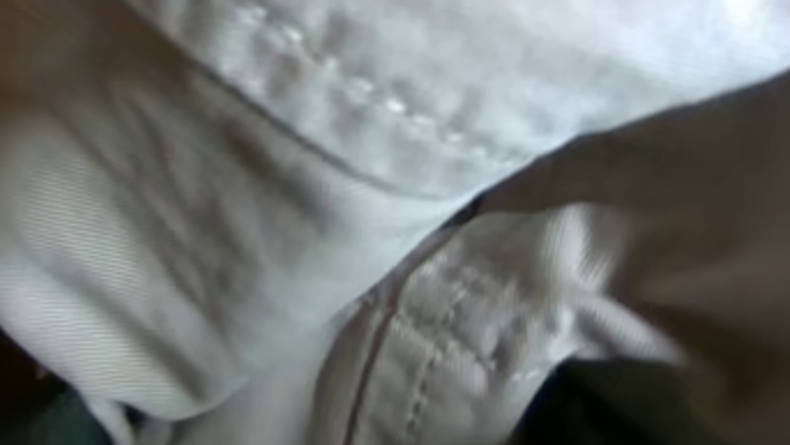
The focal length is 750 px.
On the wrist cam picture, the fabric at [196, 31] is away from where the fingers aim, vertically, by 52 mm up.
